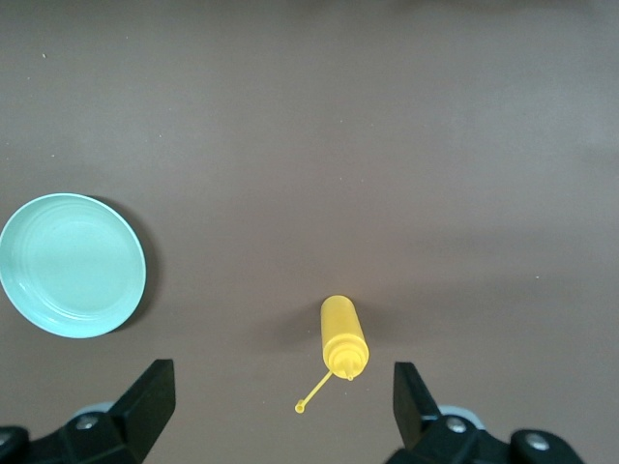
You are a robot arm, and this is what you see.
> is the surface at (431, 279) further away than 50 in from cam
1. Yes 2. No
2
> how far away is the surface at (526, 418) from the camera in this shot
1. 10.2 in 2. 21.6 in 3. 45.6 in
2
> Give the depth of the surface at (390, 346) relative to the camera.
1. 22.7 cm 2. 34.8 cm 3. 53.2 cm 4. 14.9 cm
3
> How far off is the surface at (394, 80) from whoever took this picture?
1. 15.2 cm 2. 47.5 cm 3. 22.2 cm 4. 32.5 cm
2
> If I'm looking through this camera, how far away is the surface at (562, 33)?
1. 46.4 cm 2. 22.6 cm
1
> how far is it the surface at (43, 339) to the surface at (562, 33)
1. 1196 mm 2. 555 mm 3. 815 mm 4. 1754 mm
3
